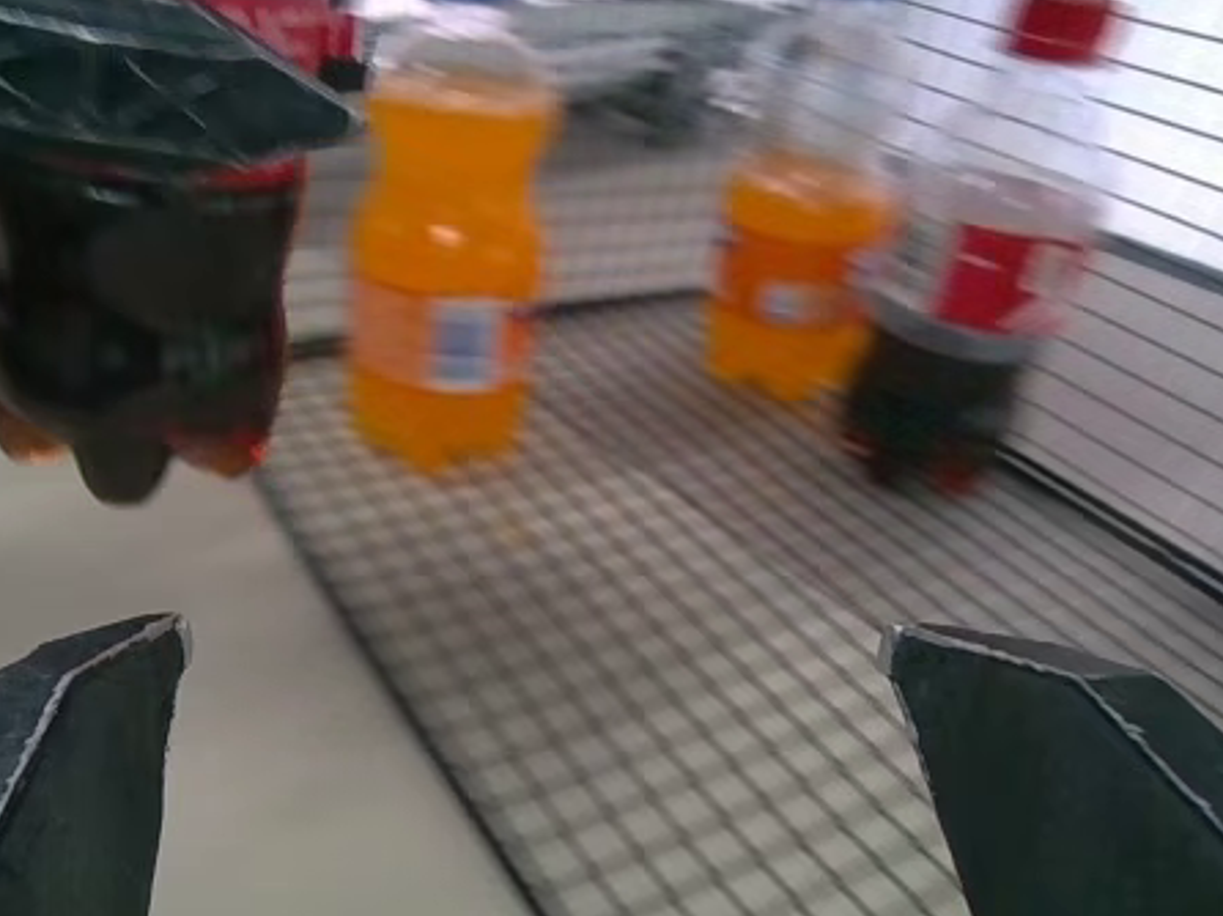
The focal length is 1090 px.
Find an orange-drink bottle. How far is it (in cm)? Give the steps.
Position in the image: (445, 229)
Edge pixels: (370, 192), (533, 207)
Span in pixels = √((533 − 370)² + (207 − 192)²) = 164 px
Physical span ≈ 5.0 cm
Depth = focal length × physical span / span in pixels = 1090 × 5.0 / 164 = 33.2 cm
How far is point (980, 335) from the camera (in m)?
0.336
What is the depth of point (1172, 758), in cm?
6.8
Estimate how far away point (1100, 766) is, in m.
0.073
